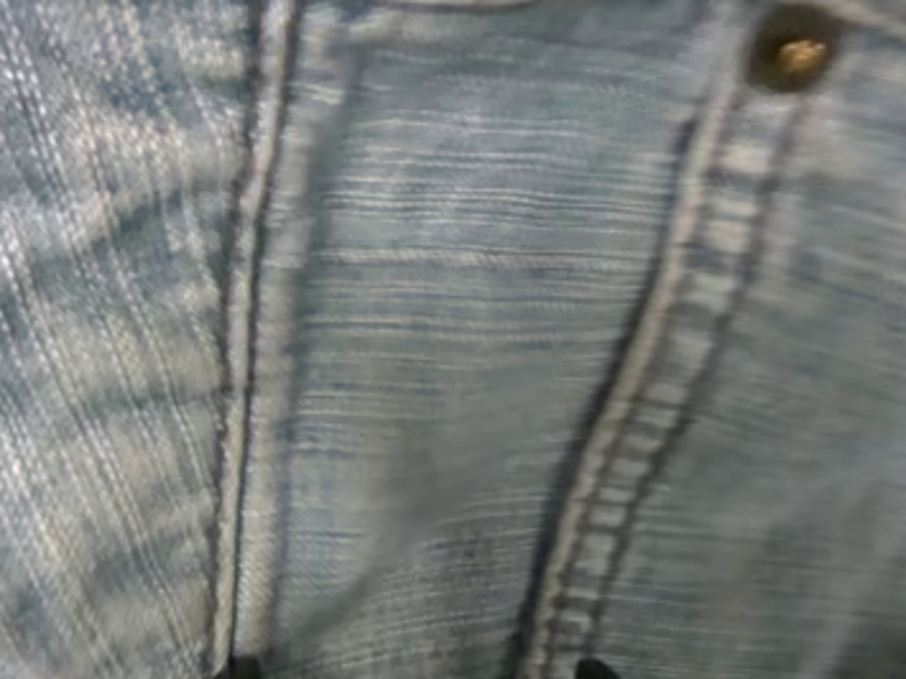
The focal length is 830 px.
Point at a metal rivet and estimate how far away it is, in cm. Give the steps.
Position in the image: (794, 39)
Opposite edges: (784, 89), (805, 5)
Size in the image = √((805 - 784)² + (89 - 5)²) = 87 px
True size ≈ 1.4 cm
Distance = focal length × true size / size in the image = 830 × 1.4 / 87 = 13.4 cm
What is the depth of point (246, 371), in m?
0.124
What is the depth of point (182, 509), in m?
0.124
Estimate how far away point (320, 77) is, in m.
0.122
